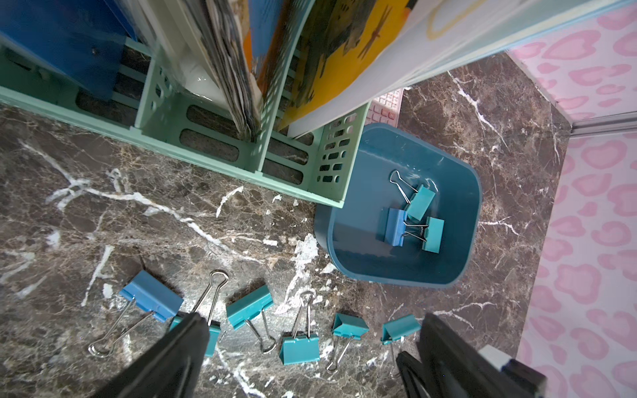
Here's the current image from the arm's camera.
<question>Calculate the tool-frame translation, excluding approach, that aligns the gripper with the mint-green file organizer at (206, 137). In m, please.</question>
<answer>Aligning the claw with the mint-green file organizer at (206, 137) in the gripper's own frame takes 0.110 metres to the left and 0.036 metres up.</answer>
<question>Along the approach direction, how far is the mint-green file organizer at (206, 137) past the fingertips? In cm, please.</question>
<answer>17.5 centimetres from the fingertips.</answer>
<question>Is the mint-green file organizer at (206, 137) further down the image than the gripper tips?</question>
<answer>No.</answer>
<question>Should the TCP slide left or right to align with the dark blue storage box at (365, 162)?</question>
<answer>Confirmed: right.</answer>
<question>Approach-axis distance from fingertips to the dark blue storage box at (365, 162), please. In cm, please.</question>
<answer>The dark blue storage box at (365, 162) is 24.3 centimetres ahead.</answer>
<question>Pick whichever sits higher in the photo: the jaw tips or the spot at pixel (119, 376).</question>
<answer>In the photo, the jaw tips appear higher than the spot at pixel (119, 376).</answer>
